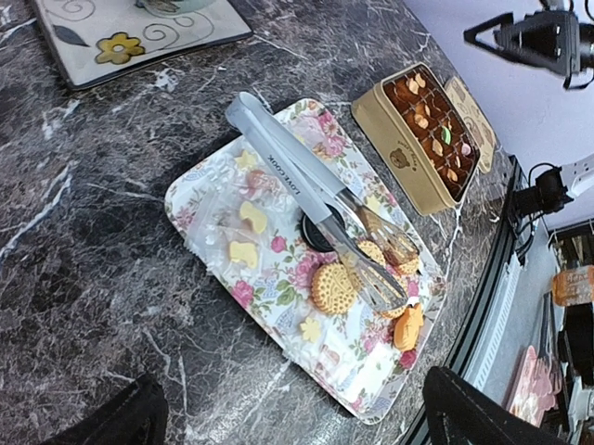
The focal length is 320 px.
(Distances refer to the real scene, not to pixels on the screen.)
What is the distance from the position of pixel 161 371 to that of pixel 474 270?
1.522ft

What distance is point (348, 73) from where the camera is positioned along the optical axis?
405 mm

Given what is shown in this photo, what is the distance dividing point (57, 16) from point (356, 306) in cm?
41.3

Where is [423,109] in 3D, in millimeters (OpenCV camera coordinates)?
(186, -157, 395)

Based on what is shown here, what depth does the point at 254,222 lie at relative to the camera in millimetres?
265

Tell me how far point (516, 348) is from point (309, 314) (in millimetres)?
509

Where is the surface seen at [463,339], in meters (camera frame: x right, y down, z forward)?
(0.253, 0.169, 0.394)

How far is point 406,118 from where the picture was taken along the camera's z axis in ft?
1.201

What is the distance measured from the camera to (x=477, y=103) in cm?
67.2

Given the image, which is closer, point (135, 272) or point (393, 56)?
point (135, 272)

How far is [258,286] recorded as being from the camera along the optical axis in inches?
10.13

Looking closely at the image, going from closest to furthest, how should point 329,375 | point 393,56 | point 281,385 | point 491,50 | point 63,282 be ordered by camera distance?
point 63,282 → point 281,385 → point 329,375 → point 491,50 → point 393,56

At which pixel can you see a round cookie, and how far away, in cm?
(333, 288), 28.2 cm

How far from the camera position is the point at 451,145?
0.414 metres

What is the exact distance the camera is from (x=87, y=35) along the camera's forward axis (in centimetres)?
21.9

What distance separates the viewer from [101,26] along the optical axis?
0.747 ft

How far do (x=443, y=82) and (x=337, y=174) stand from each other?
0.458 m

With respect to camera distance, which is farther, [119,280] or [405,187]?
[405,187]
